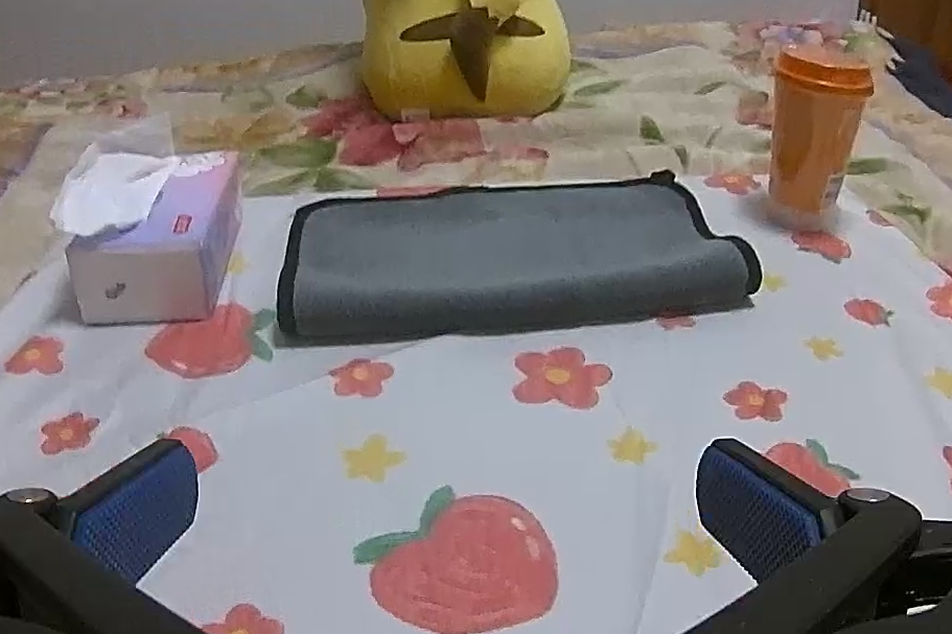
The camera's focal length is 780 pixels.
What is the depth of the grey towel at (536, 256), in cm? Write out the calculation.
True size: about 29.2 cm
Edges: (282, 276), (743, 240)
Apparent size = sqrt((743 - 282)^2 + (276 - 240)^2) = 462 px
Depth = focal length * true size / apparent size = 780 * 29.2 / 462 = 49.3 cm
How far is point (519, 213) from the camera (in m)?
0.57
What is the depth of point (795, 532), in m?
0.10
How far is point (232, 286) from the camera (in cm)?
50.2
